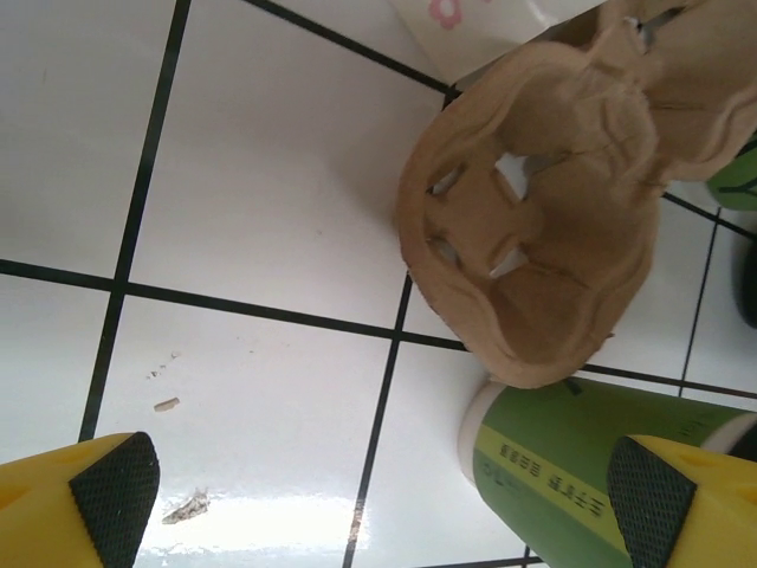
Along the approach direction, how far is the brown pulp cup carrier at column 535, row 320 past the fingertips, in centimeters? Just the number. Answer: 8.9
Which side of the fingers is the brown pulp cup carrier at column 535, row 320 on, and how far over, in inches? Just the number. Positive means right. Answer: +2.4
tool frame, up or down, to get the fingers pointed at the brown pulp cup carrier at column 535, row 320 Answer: down
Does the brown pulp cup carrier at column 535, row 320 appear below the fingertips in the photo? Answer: no
